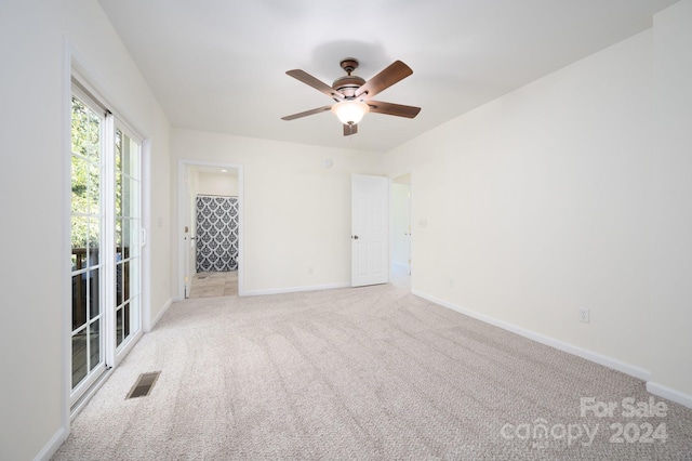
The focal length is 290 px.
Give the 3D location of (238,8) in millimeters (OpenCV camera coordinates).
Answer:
(-709, -1465, 1910)

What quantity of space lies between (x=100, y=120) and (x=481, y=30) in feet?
9.41

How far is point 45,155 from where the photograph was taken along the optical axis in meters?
1.33

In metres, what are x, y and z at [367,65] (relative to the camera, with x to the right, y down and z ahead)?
(0.19, -1.47, 2.58)

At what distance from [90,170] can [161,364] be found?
1543 millimetres

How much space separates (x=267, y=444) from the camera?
57.2 inches

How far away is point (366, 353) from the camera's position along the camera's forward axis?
2518mm

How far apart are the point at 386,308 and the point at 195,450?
278cm

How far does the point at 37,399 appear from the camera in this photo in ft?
4.13

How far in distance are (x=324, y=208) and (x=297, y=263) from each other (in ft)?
3.50

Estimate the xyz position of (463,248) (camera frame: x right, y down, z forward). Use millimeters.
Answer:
(1501, 228, 3707)

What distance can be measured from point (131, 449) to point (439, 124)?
436cm

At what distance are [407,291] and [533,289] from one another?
2.20m

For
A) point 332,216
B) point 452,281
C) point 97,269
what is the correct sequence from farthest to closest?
point 332,216
point 452,281
point 97,269

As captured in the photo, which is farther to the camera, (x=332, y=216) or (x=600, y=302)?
(x=332, y=216)

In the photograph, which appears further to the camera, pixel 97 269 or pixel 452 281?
pixel 452 281

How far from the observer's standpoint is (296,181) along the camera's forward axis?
490 centimetres

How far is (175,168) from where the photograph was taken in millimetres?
4211

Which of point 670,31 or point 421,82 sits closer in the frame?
point 670,31

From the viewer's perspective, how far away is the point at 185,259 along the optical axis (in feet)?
14.4

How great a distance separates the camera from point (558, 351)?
2.58 m

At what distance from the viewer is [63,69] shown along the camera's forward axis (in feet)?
4.74

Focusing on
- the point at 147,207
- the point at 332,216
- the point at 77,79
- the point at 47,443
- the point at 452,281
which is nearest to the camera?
the point at 47,443
